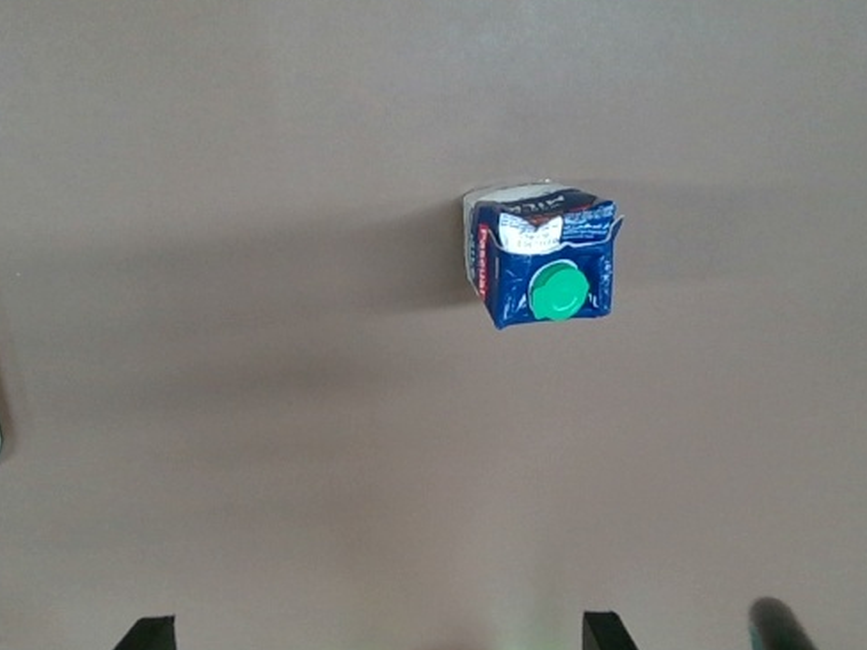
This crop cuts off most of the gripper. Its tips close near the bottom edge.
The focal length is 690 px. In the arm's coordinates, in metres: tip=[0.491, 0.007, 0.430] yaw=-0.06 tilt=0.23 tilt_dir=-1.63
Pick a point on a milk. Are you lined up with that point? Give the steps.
Milk: pixel (546, 261)
Where the gripper would land: (406, 269)
Error right in the picture ≈ 0.080 m
Error up in the picture ≈ 0.043 m
Picture right, in the arm's axes = (cos(yaw), sin(yaw)) = (cos(-0.06), sin(-0.06)) = (0.998, -0.060)
Picture up, in the arm's axes = (-sin(yaw), cos(yaw)) = (0.060, 0.998)
Move = error right * picture right + error up * picture up = 0.080 * (0.998, -0.060) + 0.043 * (0.060, 0.998) = (0.082, 0.038) m
New position = tip + move = (0.491, 0.007) + (0.082, 0.038) = (0.573, 0.045) m
Length of the move = sqrt(0.082^2 + 0.038^2) = 0.090 m
Lined up (within 0.02 m)? 0.090 >= 0.02, so no
